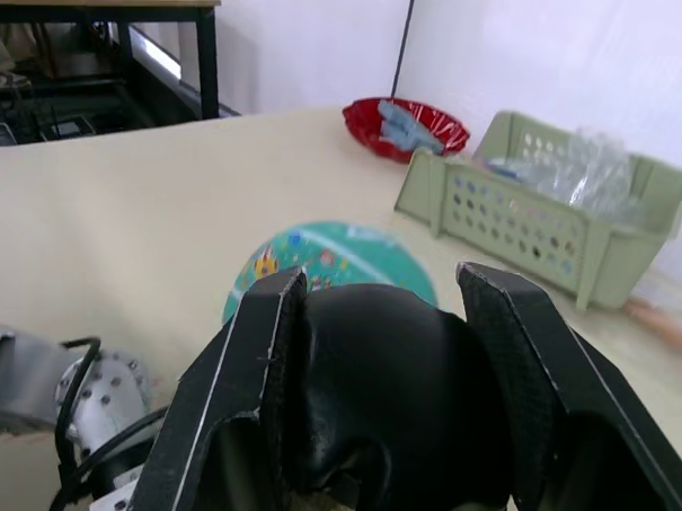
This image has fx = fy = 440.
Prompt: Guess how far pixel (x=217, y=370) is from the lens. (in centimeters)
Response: Roughly 6.2 centimeters.

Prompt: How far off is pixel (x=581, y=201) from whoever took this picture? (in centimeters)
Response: Around 52.0 centimeters.

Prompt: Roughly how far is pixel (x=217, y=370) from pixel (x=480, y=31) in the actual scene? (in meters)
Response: Close to 0.964 meters.

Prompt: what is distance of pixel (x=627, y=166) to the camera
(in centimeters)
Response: Its depth is about 51.9 centimeters.

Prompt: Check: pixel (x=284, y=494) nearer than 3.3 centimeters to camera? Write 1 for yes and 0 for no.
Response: 0

